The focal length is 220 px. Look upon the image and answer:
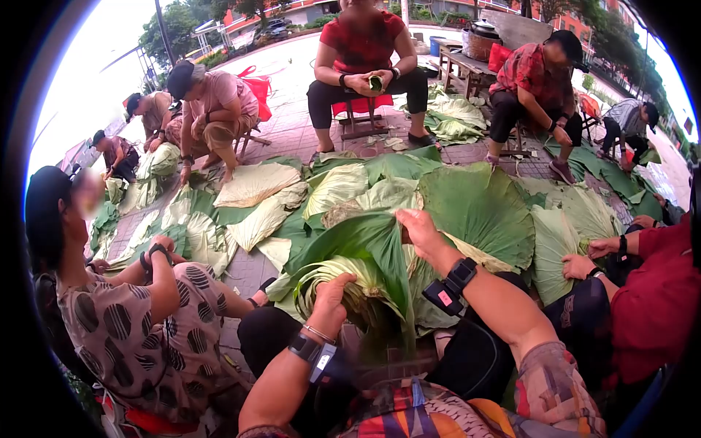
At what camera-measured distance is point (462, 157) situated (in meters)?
1.168

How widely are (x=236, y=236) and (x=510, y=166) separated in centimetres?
154.1

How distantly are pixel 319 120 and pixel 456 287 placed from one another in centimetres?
101.9

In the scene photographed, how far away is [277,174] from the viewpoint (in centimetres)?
115.7

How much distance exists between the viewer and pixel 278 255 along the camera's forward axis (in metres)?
0.883

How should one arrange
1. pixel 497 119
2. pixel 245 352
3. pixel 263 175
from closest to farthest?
1. pixel 245 352
2. pixel 497 119
3. pixel 263 175

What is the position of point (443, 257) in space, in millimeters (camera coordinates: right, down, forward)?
(125, 64, 346)

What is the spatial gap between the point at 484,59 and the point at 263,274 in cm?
212.8

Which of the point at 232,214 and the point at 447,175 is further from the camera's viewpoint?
the point at 232,214

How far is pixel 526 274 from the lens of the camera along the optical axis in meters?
0.693

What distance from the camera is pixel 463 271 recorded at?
322 millimetres

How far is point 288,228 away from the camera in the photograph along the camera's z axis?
3.142ft

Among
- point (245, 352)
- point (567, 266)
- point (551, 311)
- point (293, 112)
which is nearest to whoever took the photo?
point (245, 352)

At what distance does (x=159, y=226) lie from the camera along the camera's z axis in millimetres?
1015

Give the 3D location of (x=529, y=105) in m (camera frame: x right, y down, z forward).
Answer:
(0.781, -0.540, 0.757)

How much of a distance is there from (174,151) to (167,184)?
0.337 m

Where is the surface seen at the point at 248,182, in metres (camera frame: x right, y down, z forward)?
(-0.678, -0.200, 1.144)

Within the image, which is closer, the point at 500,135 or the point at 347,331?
the point at 347,331

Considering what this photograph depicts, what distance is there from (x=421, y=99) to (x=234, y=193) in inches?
44.71

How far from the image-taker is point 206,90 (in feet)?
2.688

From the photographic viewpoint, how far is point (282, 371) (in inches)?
10.26

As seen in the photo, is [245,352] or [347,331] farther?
[347,331]

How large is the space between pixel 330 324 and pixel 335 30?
110.1 centimetres
